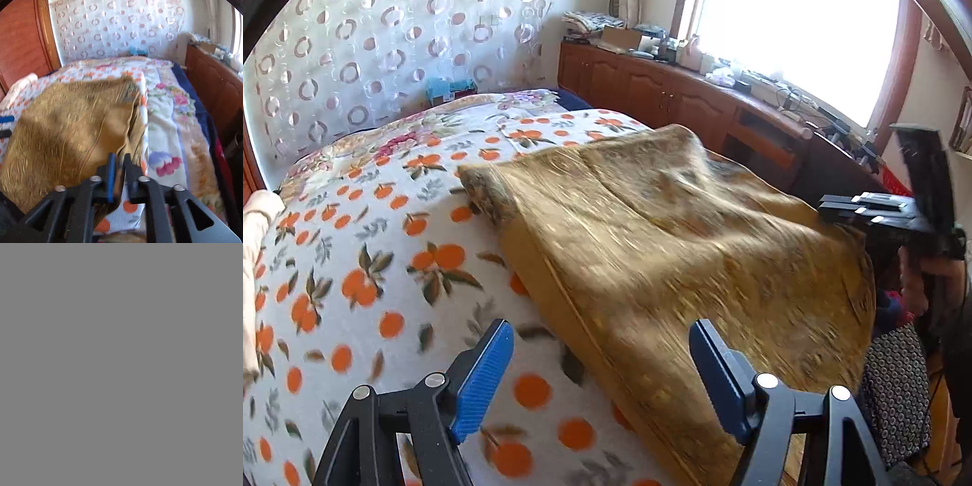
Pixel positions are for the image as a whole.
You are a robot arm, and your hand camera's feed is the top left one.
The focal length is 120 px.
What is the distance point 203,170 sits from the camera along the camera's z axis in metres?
0.36

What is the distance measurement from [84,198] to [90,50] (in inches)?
90.70

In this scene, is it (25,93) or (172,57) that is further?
(172,57)

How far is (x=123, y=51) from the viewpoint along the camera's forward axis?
1.80 meters

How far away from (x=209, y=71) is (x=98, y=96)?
1.49 metres

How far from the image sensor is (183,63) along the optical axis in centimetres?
171.6

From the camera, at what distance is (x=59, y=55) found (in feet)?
6.13

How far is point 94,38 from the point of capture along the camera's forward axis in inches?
64.30

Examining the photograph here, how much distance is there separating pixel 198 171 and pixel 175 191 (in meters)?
0.44

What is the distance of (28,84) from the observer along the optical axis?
0.44 m

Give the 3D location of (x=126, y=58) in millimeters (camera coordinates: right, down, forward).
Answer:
(62, -761, 1249)

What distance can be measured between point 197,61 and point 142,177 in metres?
1.88

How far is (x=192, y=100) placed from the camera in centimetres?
68.3

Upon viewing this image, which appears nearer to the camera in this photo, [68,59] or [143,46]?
[143,46]

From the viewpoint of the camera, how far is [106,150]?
133mm

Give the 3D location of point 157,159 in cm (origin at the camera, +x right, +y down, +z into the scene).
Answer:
(14.1, 14.7, 42.2)

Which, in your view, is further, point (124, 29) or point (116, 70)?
point (124, 29)
